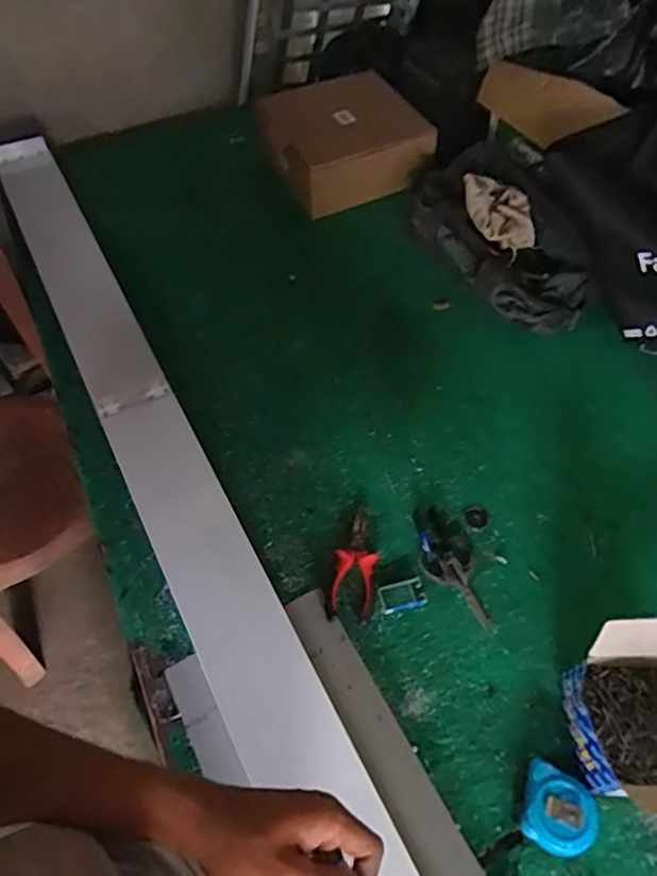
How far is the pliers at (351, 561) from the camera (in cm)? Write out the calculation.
Edge pixels: (362, 508), (329, 619)
Actual size across the view ≈ 14.1 cm
Apparent size = sqrt((362 - 329)^2 + (619 - 508)^2) = 116 px
Focal length ≈ 610 px
Distance = focal length * actual size / apparent size = 610 * 14.1 / 116 = 74.1 cm
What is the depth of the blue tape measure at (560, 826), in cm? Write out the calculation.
Edge pixels: (552, 765), (552, 856)
Actual size across the view ≈ 8.8 cm
Apparent size = 856 - 765 = 91 px
Distance = focal length * actual size / apparent size = 610 * 8.8 / 91 = 59.0 cm
